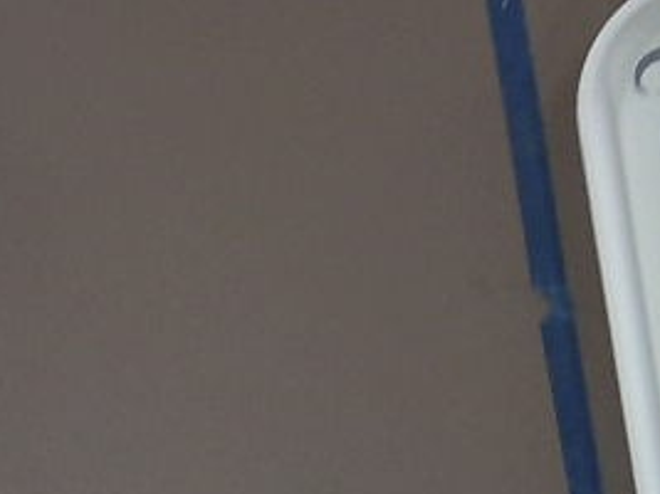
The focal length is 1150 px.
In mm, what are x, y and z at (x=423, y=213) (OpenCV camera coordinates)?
(27, -10, 327)

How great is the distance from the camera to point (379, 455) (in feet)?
1.117

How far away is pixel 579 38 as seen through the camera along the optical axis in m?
0.312

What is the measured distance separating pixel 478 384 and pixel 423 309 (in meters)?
0.027

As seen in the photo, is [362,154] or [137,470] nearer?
[362,154]

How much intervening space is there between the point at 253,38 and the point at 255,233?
0.056 metres

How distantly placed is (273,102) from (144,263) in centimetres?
6.1

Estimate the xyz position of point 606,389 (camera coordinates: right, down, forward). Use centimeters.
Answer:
(7.9, 4.1, 32.6)

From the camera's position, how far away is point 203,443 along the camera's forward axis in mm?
348

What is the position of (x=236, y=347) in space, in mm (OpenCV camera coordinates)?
(-27, 29, 342)

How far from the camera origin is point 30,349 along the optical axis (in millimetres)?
352

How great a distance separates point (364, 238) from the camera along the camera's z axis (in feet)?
1.085

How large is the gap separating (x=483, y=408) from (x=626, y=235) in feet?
0.217

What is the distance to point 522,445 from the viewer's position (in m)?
0.333

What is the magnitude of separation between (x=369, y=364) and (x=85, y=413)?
0.087 meters

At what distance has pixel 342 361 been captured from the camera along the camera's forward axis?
1.107 ft

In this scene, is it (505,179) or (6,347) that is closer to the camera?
(505,179)

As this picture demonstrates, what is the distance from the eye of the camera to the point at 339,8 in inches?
12.64

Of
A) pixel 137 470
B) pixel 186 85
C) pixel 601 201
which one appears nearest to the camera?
pixel 601 201

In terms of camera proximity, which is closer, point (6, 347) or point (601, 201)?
point (601, 201)

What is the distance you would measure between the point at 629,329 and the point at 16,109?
0.613 ft

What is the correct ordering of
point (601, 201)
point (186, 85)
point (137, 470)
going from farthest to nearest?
point (137, 470)
point (186, 85)
point (601, 201)

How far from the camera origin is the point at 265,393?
1.124ft
